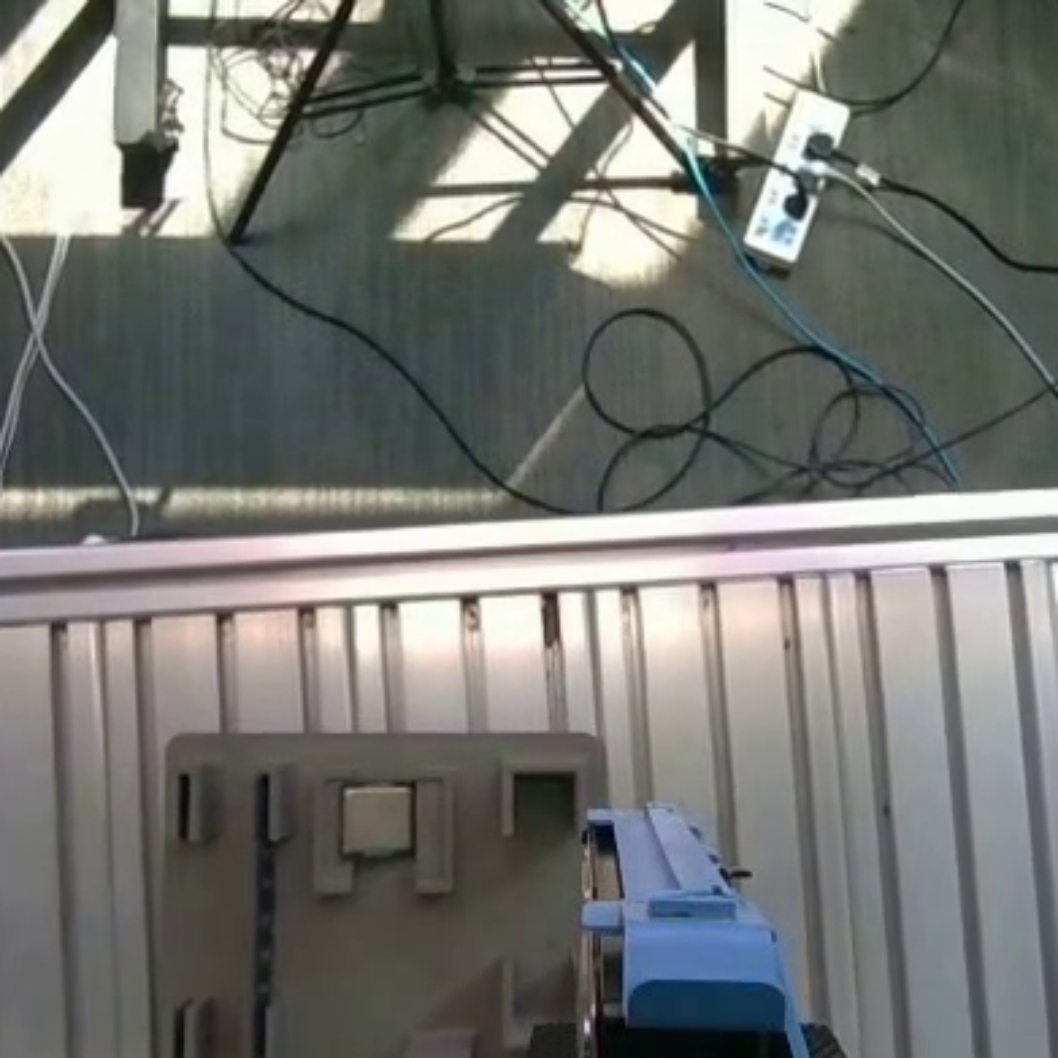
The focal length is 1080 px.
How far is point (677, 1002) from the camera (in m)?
0.12
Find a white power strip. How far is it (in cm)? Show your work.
Location: (788, 201)
Edge pixels: (765, 263), (827, 98)
Size in the image = √((827 − 765)² + (263 − 98)²) = 176 px
Real size ≈ 24.3 cm
Depth = focal length × real size / size in the image = 1080 × 24.3 / 176 = 149.1 cm
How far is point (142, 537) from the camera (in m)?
1.35
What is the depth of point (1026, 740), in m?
0.55
